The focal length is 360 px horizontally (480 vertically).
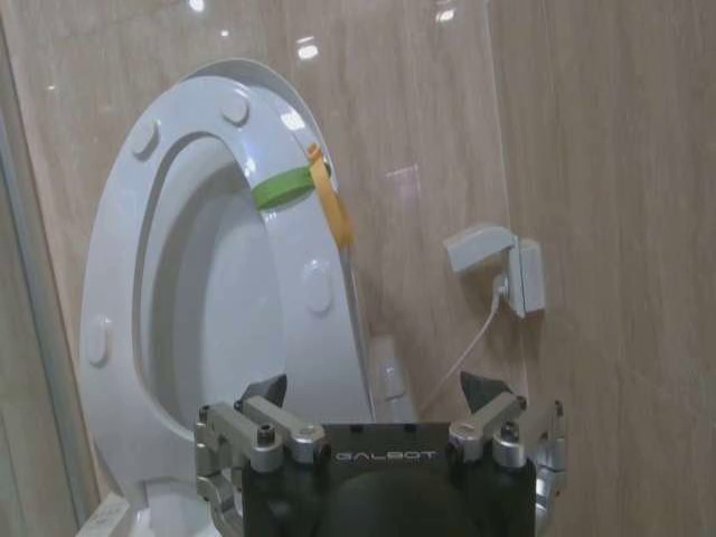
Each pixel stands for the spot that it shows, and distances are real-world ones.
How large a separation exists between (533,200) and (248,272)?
1.408 feet

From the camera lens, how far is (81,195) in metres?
0.724

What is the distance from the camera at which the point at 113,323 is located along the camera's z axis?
1.466 ft

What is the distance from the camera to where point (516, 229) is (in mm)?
634

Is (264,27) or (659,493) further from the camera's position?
(264,27)

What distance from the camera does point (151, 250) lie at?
46.6 cm

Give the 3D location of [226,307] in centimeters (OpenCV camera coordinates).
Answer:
(-18.4, 3.5, 49.1)

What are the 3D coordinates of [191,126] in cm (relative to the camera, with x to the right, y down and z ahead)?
(-20.4, -13.1, 43.4)

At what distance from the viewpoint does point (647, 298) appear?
338 millimetres

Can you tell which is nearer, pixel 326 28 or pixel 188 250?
pixel 188 250

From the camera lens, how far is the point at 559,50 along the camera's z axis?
432mm

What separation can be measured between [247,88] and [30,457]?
0.751m

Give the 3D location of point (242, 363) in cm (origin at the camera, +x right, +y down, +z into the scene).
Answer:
(-16.3, 9.2, 49.2)

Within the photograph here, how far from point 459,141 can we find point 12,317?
3.073 feet

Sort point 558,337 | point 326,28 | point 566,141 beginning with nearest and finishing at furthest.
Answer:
point 566,141 < point 558,337 < point 326,28

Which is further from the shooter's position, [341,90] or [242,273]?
[341,90]

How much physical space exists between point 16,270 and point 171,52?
1.527ft

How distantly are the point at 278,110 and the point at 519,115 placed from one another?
1.219 ft

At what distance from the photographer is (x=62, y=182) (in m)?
0.727

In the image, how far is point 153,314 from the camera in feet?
1.575

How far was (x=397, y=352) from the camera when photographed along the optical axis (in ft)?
2.176

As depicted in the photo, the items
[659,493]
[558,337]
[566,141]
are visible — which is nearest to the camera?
[659,493]

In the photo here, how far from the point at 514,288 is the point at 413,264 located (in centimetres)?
18.8
